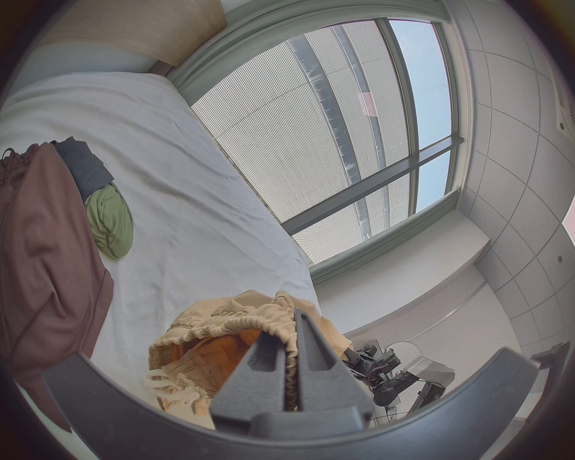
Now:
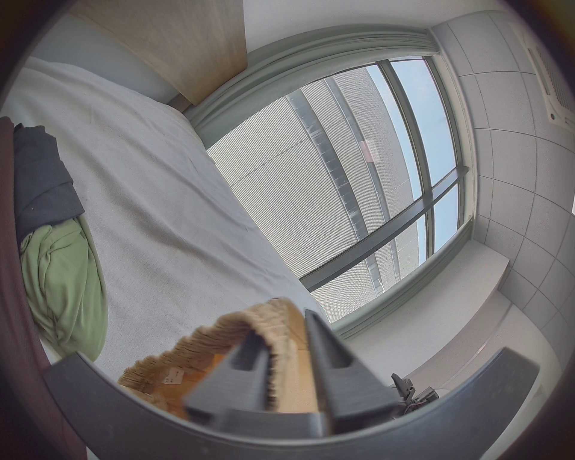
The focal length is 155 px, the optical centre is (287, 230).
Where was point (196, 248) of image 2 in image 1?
[183, 193]
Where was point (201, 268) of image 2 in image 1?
[187, 206]
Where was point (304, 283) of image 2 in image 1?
[287, 226]
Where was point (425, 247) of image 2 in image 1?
[407, 204]
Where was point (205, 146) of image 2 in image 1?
[189, 104]
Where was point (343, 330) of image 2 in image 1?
[320, 274]
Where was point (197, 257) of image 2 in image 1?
[183, 199]
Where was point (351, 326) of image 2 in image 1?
[328, 270]
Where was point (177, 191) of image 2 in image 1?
[166, 153]
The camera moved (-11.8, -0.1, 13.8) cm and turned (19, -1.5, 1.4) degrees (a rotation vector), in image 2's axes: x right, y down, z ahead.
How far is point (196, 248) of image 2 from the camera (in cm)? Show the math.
In image 1: (183, 193)
Lens distortion: too large to triangulate
Depth by eye ≈ 31.3 cm
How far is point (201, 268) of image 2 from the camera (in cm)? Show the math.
In image 1: (187, 206)
Lens distortion: too large to triangulate
Depth by eye ≈ 29.7 cm
